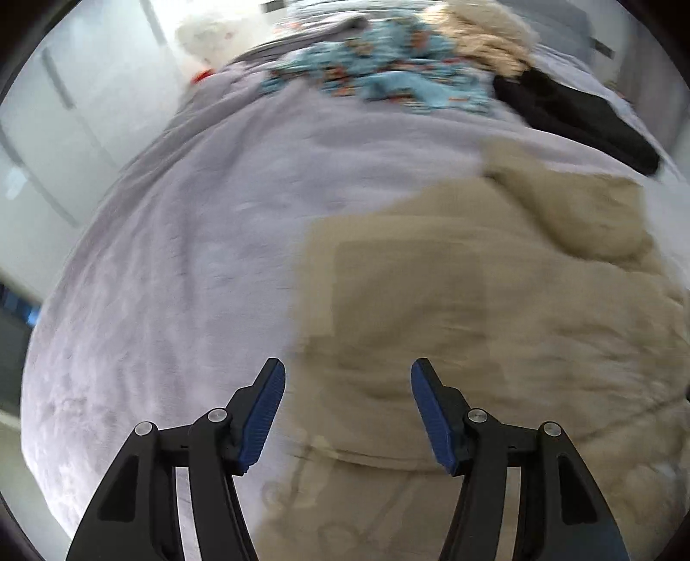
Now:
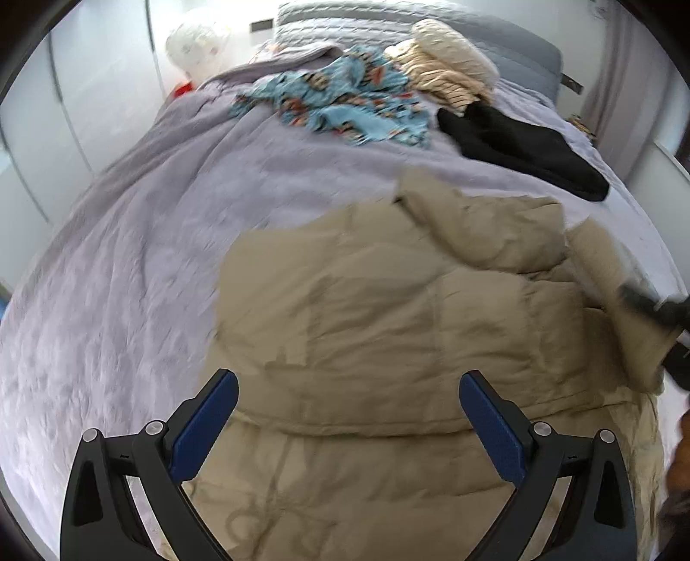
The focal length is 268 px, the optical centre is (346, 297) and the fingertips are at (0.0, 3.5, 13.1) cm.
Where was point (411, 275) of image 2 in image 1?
[530, 269]
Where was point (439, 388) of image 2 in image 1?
[567, 401]
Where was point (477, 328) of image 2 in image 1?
[596, 328]
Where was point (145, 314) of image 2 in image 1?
[197, 328]
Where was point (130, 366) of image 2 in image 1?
[184, 390]
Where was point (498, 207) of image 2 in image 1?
[589, 187]
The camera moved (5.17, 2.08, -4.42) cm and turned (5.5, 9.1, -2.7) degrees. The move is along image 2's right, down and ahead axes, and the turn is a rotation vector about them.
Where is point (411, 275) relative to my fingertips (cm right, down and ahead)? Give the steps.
Match in image 1: (530, 269)
Lens distortion: too large to triangulate
Depth ~ 22.5 cm
Right of the camera ~ 5.6 cm
Down from the camera ~ -1.9 cm
Offset = (right, down, depth) - fingertips = (5.6, -1.9, 22.5) - (0.0, 3.5, 13.1) = (5.6, -5.4, 9.4) cm
If I closed now, would that point be between the fingertips? no
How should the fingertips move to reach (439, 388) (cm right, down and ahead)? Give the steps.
Match in image 1: (567, 401)
Lens distortion: too large to triangulate
Depth ~ 18.4 cm
Right of the camera ~ 7.0 cm
Down from the camera ~ 6.8 cm
Offset = (right, down, depth) - fingertips = (7.0, 6.8, 18.4) - (0.0, 3.5, 13.1) = (7.0, 3.3, 5.3) cm
If I closed now, would that point be between the fingertips? no
